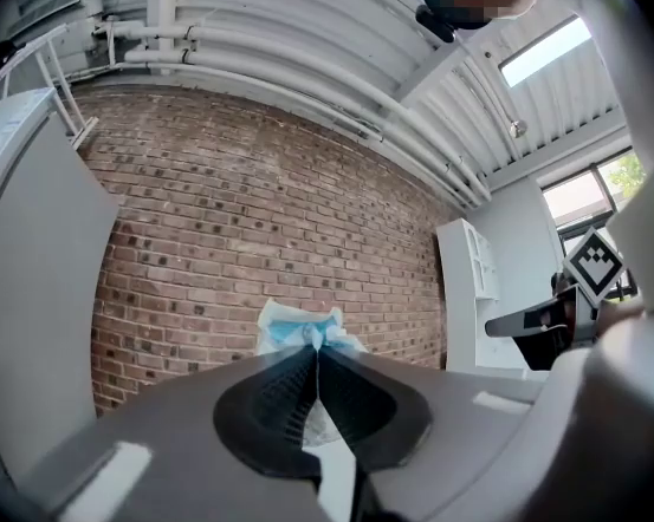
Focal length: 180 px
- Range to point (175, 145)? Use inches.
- 25.8 in.
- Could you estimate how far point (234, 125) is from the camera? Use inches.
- 33.5 in.
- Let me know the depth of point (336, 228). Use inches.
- 40.3 in.
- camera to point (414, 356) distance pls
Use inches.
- 43.8 in.
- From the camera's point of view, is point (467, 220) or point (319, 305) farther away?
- Point (467, 220).
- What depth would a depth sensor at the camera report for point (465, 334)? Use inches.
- 44.9 in.
